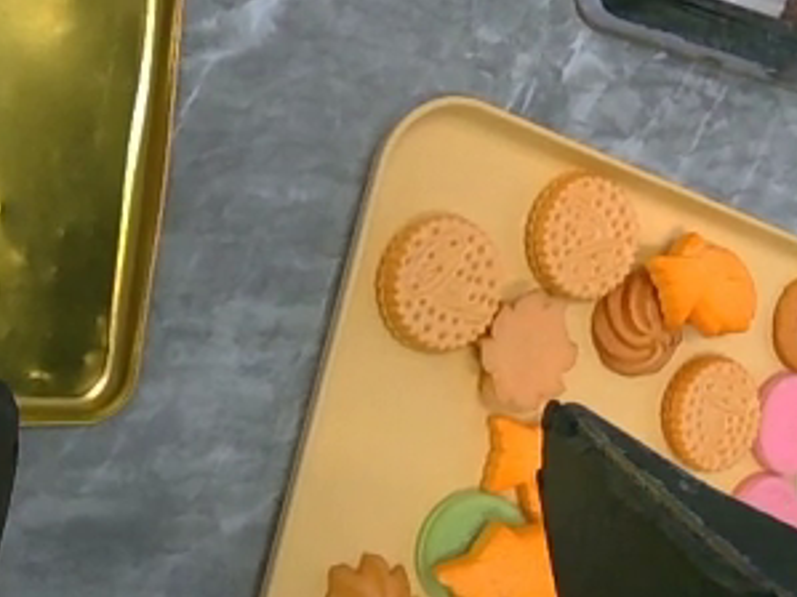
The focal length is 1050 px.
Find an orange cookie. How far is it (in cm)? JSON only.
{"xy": [435, 281], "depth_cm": 36.5}
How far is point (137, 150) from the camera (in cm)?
32.7
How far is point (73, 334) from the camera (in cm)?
32.1
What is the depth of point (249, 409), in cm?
35.2
